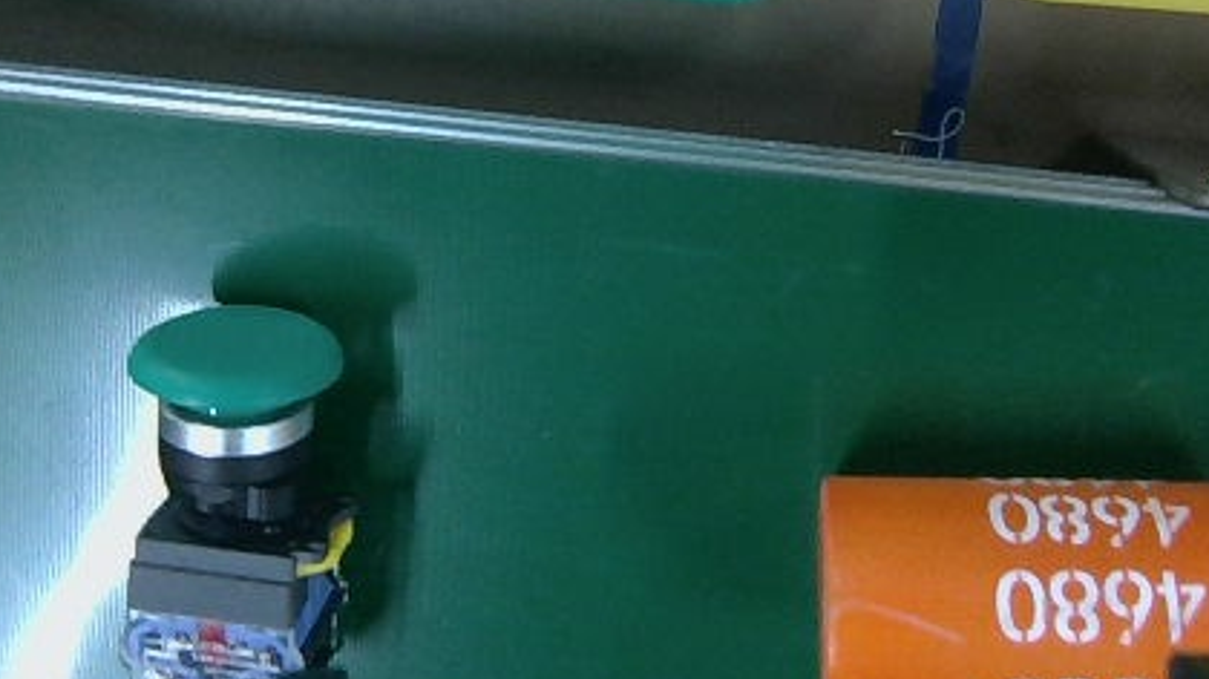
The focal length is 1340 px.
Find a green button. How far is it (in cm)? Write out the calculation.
Position in the image: (231, 366)
Edge pixels: (128, 365), (341, 365)
Apparent size = 341 - 128 = 213 px
Physical size ≈ 3.8 cm
Distance from the camera = focal length * physical size / apparent size = 1340 * 3.8 / 213 = 23.9 cm
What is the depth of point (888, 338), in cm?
25.6
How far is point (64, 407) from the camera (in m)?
0.274
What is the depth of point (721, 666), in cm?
27.5
